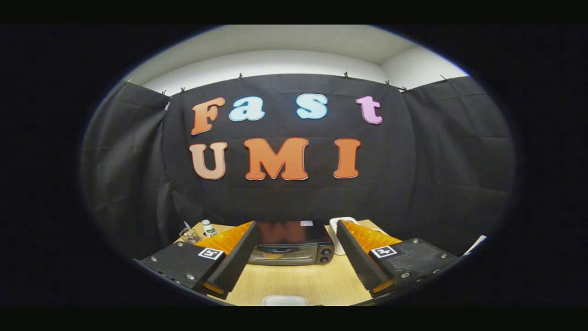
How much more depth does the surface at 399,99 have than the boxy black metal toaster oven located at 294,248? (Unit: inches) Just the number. 17.2
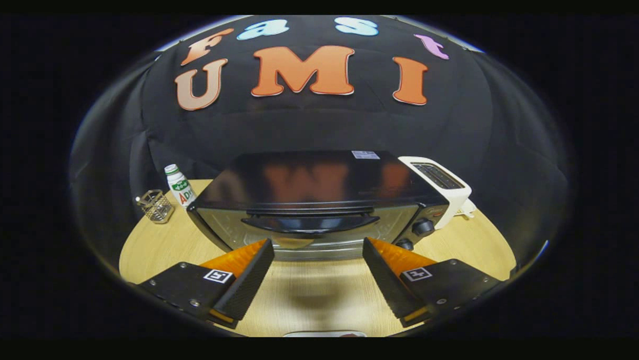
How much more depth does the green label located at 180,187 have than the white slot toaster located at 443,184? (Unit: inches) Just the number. 2.6
